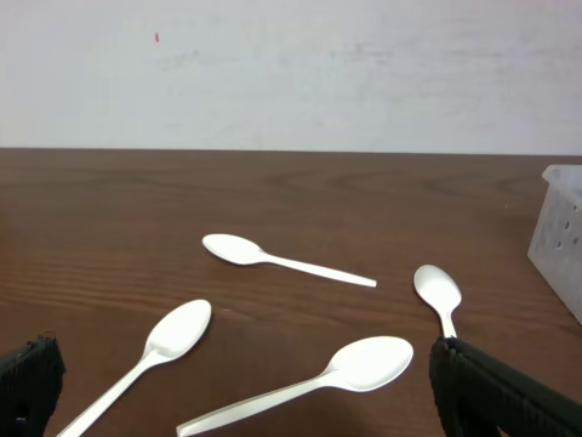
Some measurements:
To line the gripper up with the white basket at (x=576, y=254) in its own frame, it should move 26 centimeters right and 9 centimeters down.
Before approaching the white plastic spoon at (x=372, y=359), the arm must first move 9 centimeters right and 14 centimeters down.
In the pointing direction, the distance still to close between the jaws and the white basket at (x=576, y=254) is 19 centimeters.
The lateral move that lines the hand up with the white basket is 26 centimeters right.
